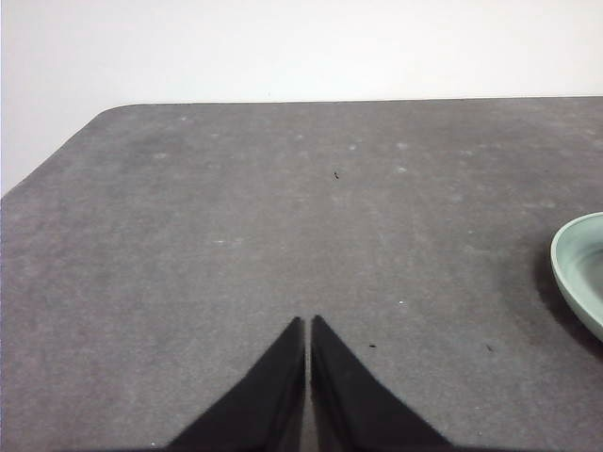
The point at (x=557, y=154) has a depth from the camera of 52 cm.
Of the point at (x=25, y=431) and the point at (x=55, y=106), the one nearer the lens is the point at (x=25, y=431).
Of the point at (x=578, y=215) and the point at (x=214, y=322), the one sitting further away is the point at (x=578, y=215).
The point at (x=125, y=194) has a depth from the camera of 43 cm.
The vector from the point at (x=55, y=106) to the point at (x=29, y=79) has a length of 5 cm.
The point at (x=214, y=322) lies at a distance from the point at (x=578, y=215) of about 34 cm.
